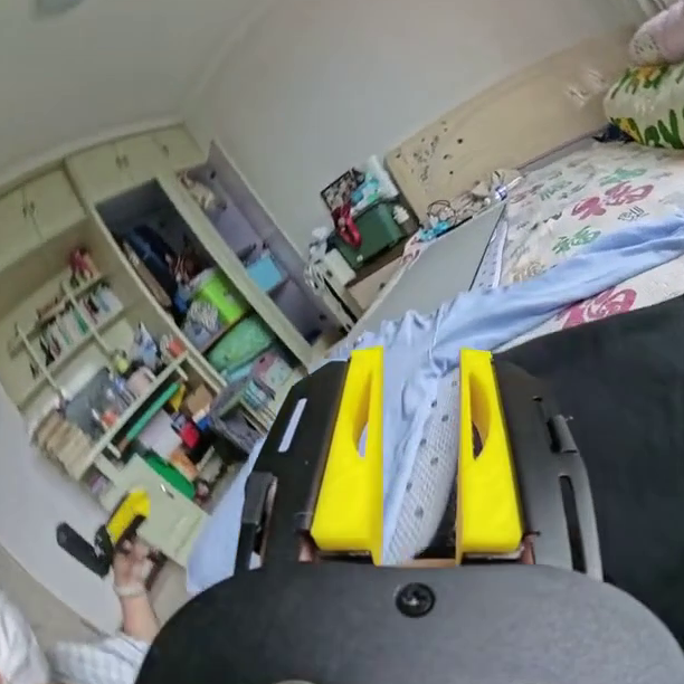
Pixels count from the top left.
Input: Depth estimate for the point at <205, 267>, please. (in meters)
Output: Roughly 3.77 m
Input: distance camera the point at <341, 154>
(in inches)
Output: Roughly 120 in
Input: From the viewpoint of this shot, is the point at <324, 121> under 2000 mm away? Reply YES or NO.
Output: NO
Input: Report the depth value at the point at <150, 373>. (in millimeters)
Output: Roughly 2881 mm
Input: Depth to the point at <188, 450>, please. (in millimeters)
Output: Roughly 3131 mm
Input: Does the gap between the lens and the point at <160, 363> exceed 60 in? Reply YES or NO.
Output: YES
